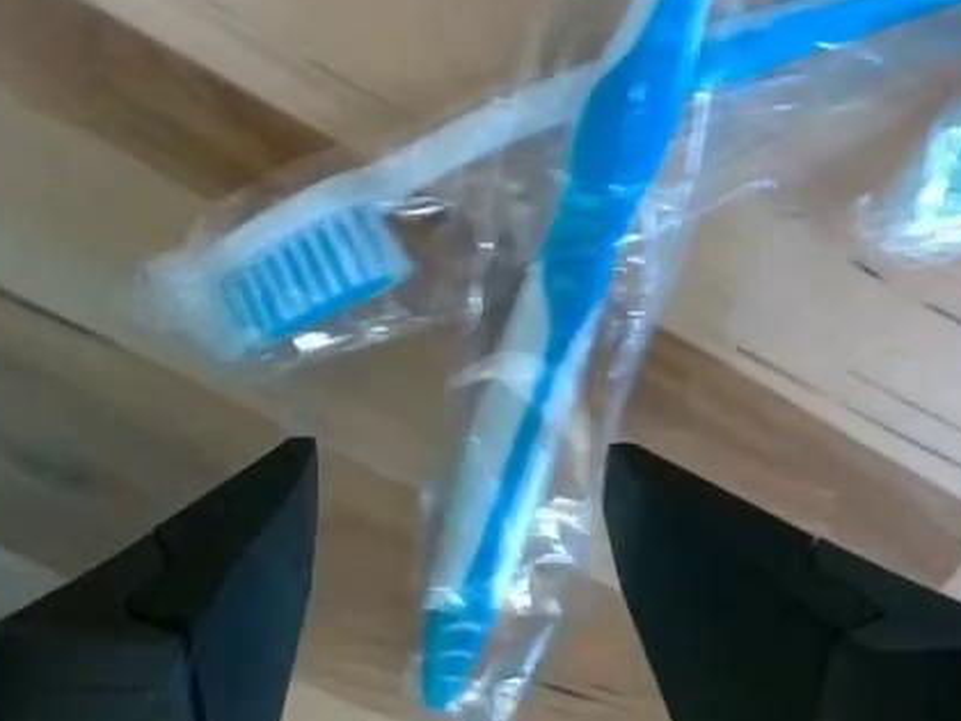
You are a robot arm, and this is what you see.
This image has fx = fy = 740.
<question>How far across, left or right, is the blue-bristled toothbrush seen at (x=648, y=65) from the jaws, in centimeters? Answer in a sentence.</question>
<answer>I need to move sideways to line up with the blue-bristled toothbrush seen at (x=648, y=65), and the move is 2.2 centimeters to the right.</answer>
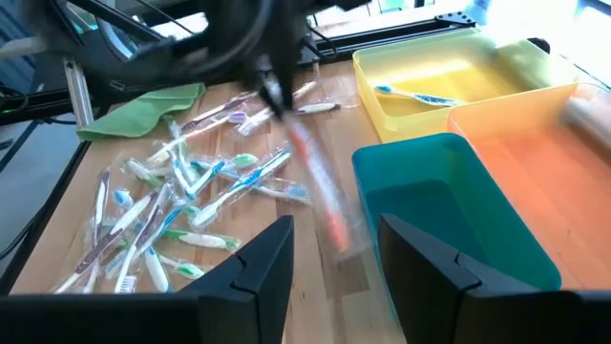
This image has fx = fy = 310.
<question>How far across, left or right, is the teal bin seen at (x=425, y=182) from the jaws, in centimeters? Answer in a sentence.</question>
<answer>I need to move sideways to line up with the teal bin seen at (x=425, y=182), and the move is 12.8 centimeters to the right.</answer>
